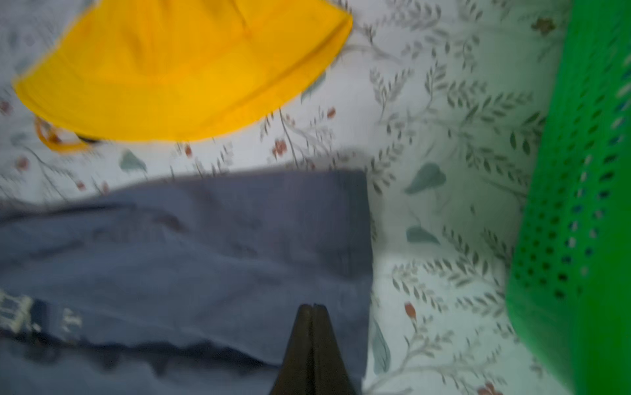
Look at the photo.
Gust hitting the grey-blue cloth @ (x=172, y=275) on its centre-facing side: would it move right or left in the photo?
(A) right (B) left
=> (B) left
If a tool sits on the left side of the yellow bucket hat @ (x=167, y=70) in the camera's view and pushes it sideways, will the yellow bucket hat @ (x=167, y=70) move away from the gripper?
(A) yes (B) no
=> (B) no
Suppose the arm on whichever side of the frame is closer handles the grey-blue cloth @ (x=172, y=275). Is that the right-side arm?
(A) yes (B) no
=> (B) no
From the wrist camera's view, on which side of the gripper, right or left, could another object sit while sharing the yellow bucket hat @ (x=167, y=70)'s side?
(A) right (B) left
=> (B) left
